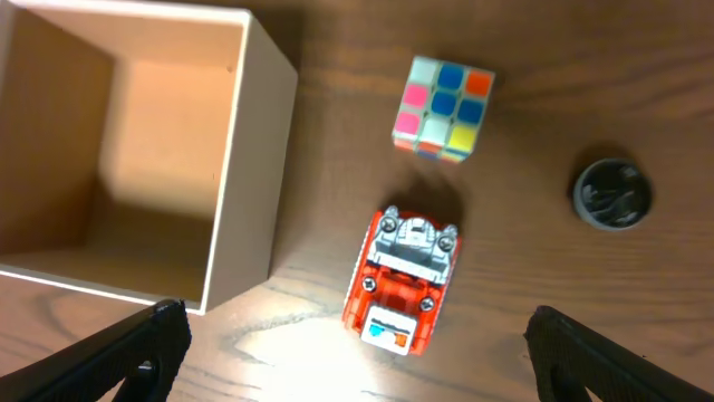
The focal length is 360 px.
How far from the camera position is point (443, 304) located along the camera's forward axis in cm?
29.2

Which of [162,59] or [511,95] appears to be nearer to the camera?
[511,95]

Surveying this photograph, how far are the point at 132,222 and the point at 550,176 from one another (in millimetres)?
362

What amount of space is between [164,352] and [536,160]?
0.286 meters

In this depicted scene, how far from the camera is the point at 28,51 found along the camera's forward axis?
0.845ft

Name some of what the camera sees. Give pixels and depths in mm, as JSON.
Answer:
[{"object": "cube", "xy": [443, 108], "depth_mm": 242}, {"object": "truck", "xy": [404, 278], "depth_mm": 236}]

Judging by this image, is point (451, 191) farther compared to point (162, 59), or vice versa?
point (162, 59)

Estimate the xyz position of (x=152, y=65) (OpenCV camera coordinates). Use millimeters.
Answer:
(-186, -124, 332)

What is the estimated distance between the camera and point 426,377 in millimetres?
292

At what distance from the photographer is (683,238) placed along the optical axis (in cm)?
27.1

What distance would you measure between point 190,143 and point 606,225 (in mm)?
340

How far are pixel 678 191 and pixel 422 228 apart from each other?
20.6cm

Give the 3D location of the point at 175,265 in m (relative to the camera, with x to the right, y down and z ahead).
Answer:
(-0.157, 0.058, 0.318)

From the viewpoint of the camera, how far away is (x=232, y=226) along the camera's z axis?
0.228 m

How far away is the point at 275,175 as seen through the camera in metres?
0.294

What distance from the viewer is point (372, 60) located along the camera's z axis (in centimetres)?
30.7

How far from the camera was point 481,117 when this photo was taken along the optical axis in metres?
0.238

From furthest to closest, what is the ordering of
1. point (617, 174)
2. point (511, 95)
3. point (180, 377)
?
point (180, 377) → point (511, 95) → point (617, 174)
